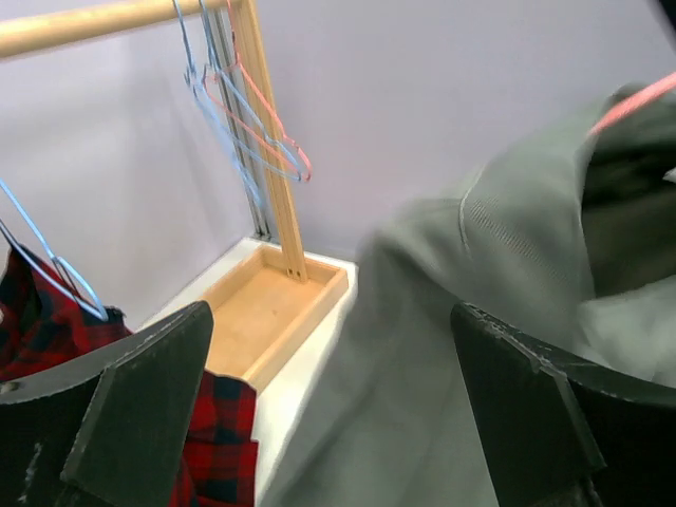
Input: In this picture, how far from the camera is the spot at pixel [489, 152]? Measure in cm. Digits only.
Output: 74.2
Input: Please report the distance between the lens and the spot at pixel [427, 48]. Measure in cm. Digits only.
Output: 68.5
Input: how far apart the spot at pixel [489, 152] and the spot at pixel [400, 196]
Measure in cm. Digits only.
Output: 21.0
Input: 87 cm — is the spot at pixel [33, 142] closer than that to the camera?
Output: Yes.
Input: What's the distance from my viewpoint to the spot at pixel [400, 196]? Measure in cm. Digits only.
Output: 88.7
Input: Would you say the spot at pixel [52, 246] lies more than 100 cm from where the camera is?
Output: No.
